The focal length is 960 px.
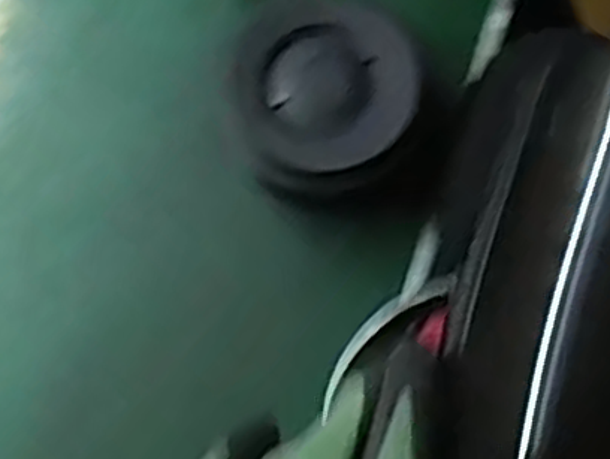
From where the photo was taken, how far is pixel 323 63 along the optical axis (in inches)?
21.82

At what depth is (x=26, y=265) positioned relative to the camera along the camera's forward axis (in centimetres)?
58.7

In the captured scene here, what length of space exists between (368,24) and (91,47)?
179mm

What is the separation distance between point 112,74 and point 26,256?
0.417 ft

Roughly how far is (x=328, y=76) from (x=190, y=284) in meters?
0.162

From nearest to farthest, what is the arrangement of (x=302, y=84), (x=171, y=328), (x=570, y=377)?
1. (x=570, y=377)
2. (x=302, y=84)
3. (x=171, y=328)

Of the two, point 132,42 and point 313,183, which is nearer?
point 313,183

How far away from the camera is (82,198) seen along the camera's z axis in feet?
1.975

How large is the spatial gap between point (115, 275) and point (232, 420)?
116mm

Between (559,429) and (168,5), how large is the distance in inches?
16.26

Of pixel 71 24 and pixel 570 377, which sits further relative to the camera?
pixel 71 24

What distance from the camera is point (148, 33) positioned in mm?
623

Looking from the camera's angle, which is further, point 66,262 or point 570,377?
point 66,262

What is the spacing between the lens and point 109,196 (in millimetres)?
607

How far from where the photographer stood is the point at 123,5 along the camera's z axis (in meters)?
0.621

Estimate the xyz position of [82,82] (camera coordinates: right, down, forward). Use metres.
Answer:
(-0.139, -0.091, 0.611)

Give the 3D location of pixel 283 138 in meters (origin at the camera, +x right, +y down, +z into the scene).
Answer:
(-0.012, -0.051, 0.546)

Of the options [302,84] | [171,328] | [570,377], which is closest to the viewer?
[570,377]

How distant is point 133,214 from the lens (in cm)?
61.1

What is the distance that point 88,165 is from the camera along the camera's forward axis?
607 mm

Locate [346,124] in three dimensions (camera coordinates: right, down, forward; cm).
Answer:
(2.3, -5.9, 55.0)

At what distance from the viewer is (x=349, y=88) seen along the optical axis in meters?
0.553

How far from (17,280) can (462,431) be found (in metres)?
0.353
